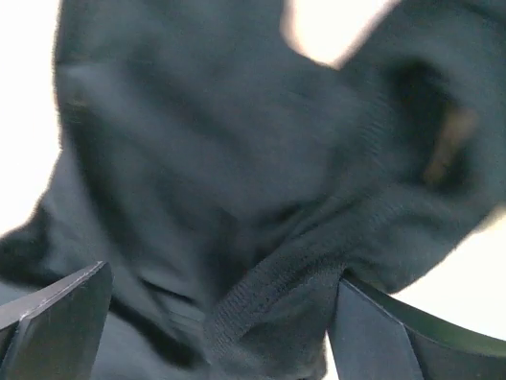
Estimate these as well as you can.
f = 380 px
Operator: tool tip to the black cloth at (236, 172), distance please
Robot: roughly 4.1 centimetres
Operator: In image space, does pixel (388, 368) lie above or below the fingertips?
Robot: below
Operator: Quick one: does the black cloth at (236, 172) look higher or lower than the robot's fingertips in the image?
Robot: higher
